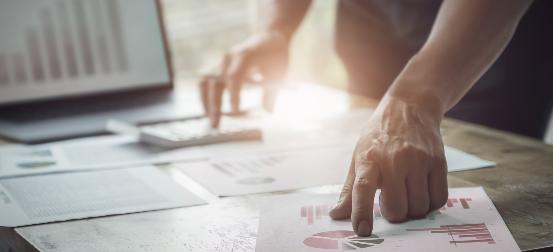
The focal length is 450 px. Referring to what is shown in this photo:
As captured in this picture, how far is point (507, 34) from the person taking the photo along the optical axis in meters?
0.60

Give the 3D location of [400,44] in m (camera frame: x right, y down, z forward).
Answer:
(0.37, -0.24, 1.33)

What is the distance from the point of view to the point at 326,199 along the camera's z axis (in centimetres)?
54

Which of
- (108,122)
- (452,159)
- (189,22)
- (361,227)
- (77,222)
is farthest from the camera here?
(189,22)

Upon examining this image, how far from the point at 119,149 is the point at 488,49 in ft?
2.17

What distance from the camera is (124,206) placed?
0.55 metres

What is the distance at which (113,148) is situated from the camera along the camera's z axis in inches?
34.7

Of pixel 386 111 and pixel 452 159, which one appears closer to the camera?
pixel 386 111

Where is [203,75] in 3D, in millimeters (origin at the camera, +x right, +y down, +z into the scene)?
(-195, -134, 1194)

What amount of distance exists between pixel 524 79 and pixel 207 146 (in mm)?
913

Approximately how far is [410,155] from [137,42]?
3.81 ft

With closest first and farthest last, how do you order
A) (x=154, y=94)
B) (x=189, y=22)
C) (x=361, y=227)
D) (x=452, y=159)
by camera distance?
(x=361, y=227), (x=452, y=159), (x=154, y=94), (x=189, y=22)

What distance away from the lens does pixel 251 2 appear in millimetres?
3803

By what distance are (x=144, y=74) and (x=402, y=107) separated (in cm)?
109

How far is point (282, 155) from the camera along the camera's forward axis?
78 cm

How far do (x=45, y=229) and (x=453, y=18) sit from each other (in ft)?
1.81

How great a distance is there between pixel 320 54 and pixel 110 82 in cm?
281

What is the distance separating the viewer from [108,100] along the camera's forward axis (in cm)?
137

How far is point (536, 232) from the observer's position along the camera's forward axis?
0.42 m

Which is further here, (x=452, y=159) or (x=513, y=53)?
(x=513, y=53)

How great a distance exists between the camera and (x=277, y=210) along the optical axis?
20.3 inches

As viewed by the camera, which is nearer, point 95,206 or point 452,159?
point 95,206

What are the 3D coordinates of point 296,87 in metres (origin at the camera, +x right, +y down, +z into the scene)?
(0.05, -0.09, 1.10)
